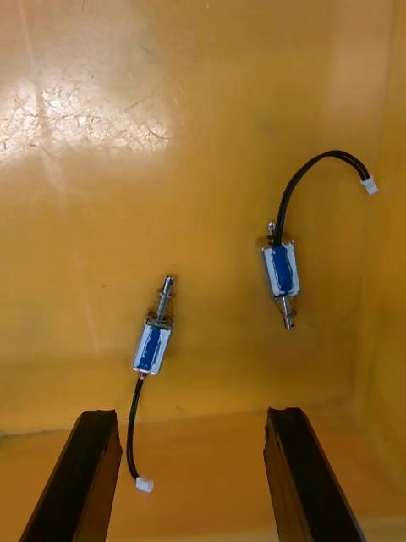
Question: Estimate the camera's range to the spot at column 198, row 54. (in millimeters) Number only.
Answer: 139

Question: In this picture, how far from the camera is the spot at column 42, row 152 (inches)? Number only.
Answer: 5.9

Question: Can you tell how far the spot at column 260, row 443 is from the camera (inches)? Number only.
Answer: 7.6

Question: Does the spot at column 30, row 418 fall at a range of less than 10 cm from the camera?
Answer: No.

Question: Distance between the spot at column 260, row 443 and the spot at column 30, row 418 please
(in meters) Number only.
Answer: 0.142

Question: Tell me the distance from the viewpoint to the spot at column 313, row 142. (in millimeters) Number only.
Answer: 153

